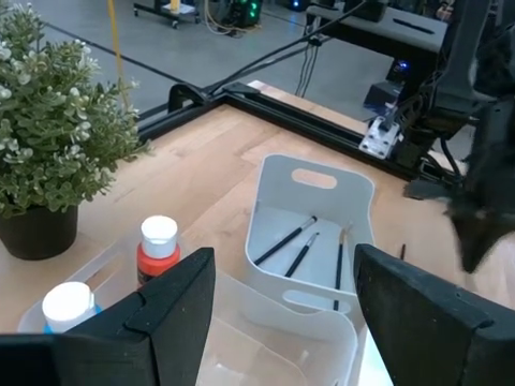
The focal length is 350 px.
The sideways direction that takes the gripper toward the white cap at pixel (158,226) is left.
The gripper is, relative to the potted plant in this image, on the right.
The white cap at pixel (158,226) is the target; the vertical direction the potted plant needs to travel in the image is down.
